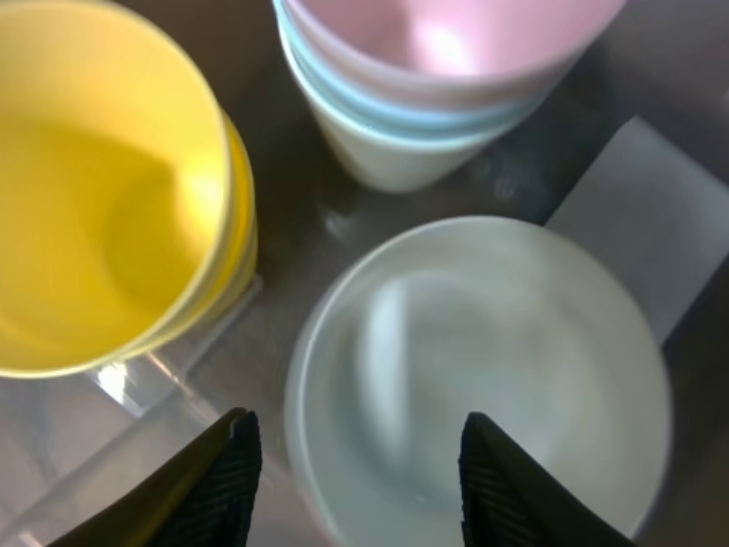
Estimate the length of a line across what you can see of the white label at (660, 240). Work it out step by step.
Actual size ≈ 7.2 cm
Opposite edges: (582, 179), (710, 279)
Apparent size = √((710 − 582)² + (279 − 179)²) = 162 px
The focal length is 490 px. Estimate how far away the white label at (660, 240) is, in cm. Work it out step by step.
Distance from the camera = focal length × actual size ÷ apparent size = 490 × 7.2 ÷ 162 = 21.8 cm
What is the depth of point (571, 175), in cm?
21.9
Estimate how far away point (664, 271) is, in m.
0.215
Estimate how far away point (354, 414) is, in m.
0.197
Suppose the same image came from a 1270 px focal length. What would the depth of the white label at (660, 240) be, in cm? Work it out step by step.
Distance from the camera = focal length × actual size ÷ apparent size = 1270 × 7.2 ÷ 162 = 56.4 cm
